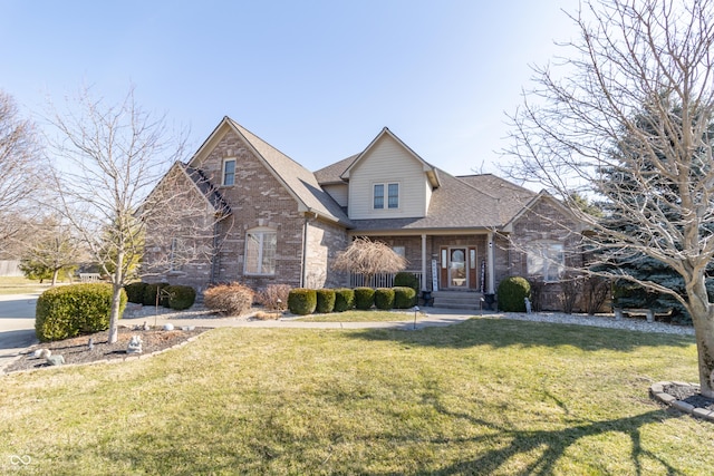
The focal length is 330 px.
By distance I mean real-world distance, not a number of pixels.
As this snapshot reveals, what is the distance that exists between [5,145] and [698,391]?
18219 mm

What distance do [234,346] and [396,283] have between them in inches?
348

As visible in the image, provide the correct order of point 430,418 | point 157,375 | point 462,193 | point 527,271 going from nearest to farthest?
1. point 430,418
2. point 157,375
3. point 527,271
4. point 462,193

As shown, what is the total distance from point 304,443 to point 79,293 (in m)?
7.09

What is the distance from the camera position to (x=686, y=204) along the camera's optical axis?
415 cm

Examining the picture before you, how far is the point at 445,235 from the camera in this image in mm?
16156

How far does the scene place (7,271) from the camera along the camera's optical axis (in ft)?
112

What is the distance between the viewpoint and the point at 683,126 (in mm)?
3955

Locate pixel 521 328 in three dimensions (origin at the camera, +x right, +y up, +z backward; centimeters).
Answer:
(457, -251, -909)

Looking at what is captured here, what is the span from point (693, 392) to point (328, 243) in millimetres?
12033

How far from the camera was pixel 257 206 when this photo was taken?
13906mm

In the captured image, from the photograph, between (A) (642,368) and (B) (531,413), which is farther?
(A) (642,368)

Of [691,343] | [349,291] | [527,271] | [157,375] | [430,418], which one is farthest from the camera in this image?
[527,271]

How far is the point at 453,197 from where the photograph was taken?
682 inches

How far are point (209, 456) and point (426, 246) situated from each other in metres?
14.1

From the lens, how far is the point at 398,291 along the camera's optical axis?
508 inches

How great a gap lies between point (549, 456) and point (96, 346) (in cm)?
781

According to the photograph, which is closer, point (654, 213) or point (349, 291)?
point (654, 213)

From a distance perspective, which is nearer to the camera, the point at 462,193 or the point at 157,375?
the point at 157,375

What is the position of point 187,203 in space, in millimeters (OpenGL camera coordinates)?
(-6397, 1309, -12406)

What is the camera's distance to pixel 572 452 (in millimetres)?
3066

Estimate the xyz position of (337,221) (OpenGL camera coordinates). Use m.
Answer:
(-0.87, 0.75, -14.59)

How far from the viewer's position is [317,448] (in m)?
3.05
